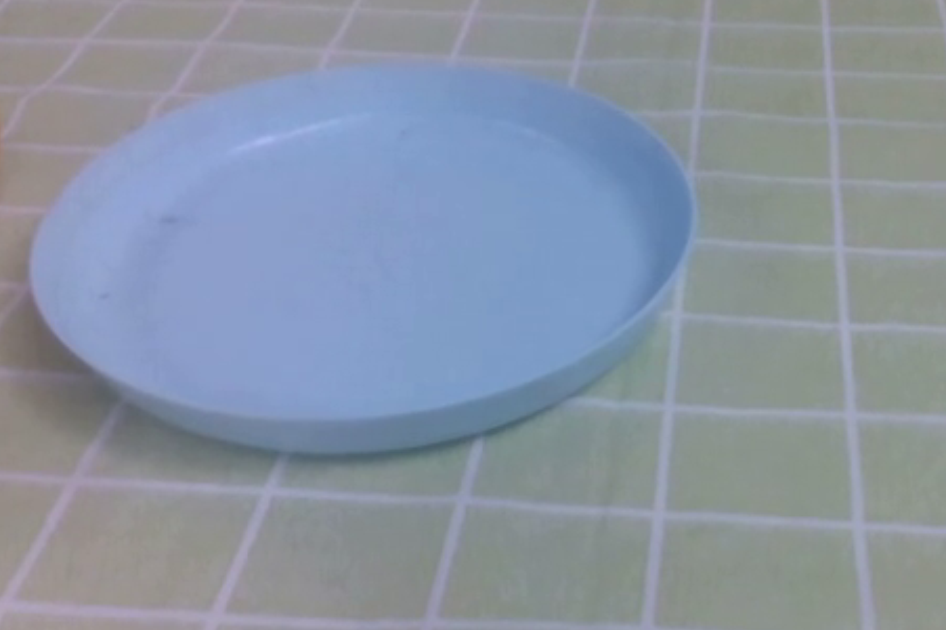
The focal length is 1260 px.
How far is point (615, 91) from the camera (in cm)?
45.5
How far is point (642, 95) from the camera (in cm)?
45.4
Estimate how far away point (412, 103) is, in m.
0.43
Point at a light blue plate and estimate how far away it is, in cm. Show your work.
Position in the image: (378, 257)
Edge pixels: (32, 278), (689, 241)
Size in the image = sqrt((689 - 32)^2 + (278 - 241)^2) = 658 px
Real size ≈ 17.9 cm
Distance = focal length * real size / size in the image = 1260 * 17.9 / 658 = 34.3 cm
